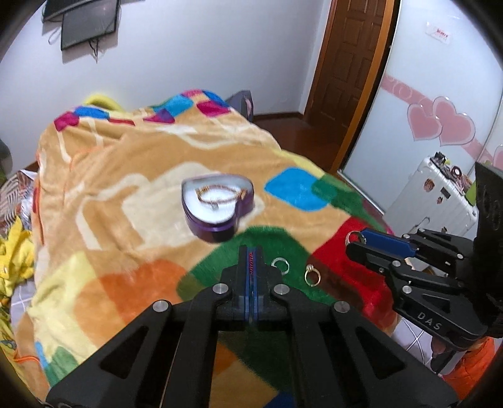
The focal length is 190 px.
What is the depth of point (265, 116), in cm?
191.2
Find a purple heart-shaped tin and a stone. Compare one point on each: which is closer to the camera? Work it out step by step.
Purple heart-shaped tin: at (218, 204), depth ≈ 24.2 cm
Stone: at (312, 277), depth ≈ 20.3 cm
Depths: 20.3 < 24.2
Answer: stone
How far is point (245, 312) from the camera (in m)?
0.071
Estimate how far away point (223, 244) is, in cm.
22.7
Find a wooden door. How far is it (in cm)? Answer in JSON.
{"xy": [349, 62], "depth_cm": 129.9}
